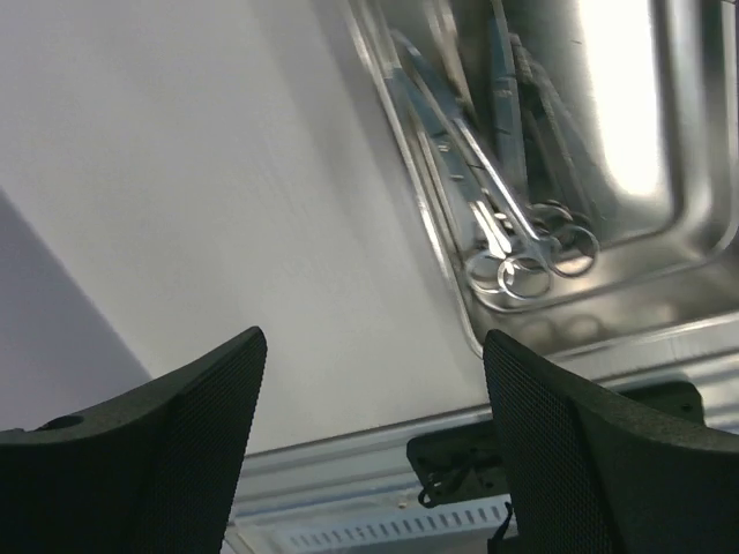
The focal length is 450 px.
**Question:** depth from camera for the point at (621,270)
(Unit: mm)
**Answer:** about 257 mm

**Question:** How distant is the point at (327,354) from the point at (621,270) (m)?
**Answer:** about 0.193 m

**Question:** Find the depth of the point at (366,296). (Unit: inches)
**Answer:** about 11.3 in

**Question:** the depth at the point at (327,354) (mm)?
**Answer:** about 314 mm

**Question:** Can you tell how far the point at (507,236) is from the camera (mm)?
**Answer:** about 249 mm

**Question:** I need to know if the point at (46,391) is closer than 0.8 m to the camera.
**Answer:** yes

